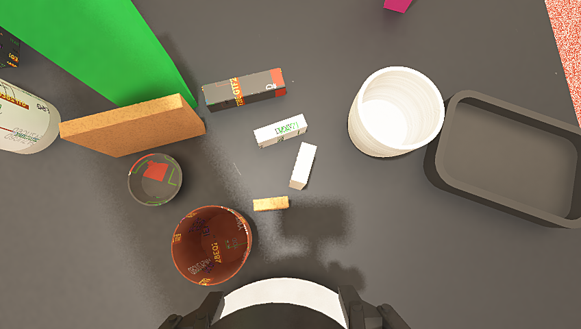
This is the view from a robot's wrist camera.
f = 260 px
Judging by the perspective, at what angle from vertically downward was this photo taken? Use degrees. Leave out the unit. 11
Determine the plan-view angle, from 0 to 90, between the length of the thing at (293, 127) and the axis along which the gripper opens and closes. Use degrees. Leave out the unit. 18
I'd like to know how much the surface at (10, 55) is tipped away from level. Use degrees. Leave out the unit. 90
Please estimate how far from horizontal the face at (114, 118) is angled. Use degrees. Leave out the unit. 1
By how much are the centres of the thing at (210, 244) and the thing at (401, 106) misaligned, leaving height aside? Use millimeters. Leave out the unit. 214
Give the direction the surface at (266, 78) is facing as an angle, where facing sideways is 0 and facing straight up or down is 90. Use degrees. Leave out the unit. 90
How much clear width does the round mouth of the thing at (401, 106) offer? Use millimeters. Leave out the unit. 77
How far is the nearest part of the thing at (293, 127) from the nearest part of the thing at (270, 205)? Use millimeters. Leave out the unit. 61
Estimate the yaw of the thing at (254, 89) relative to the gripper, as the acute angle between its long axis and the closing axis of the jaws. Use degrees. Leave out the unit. 13
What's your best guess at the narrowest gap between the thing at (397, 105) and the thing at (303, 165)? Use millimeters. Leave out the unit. 49
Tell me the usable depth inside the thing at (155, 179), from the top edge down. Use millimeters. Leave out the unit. 11
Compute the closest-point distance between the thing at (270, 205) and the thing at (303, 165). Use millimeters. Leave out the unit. 15
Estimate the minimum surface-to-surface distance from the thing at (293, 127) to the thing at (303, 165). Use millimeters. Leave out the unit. 24
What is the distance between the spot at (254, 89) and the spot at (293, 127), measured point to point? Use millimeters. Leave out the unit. 63
